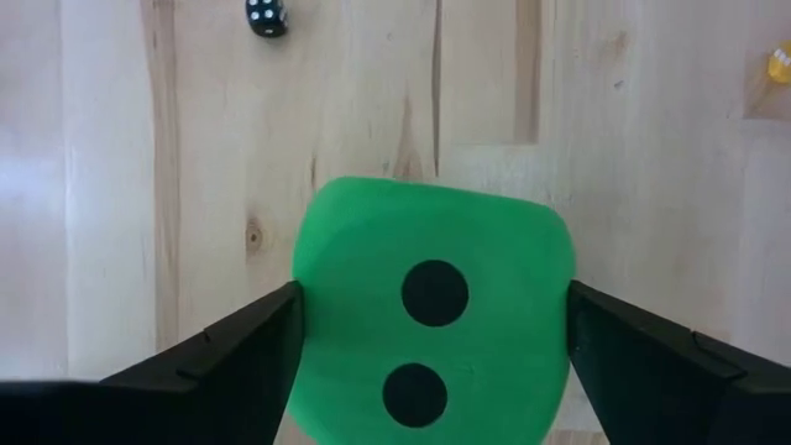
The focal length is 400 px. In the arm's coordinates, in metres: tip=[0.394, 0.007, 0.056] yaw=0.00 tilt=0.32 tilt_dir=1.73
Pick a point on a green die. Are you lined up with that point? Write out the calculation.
Green die: at (435, 265)
Spot straight below the gripper: (436, 295)
Error right in the image ≈ 0.000 m
Error up in the image ≈ 0.009 m
Image right, in the arm's axes = (cos(yaw), sin(yaw)) = (cos(0.00), sin(0.00)) = (1.000, 0.000)
Image up, in the arm's axes = (-sin(yaw), cos(yaw)) = (0.000, 1.000)
Move = error right * image right + error up * image up = 0.000 * (1.000, 0.000) + 0.009 * (0.000, 1.000) = (0.000, 0.009) m
New position = tip + move = (0.394, 0.007) + (0.000, 0.009) = (0.394, 0.016) m
Distance to move = sqrt(0.000^2 + 0.009^2) = 0.009 m
Lined up (within 0.02 m)? 0.009 < 0.02, so yes
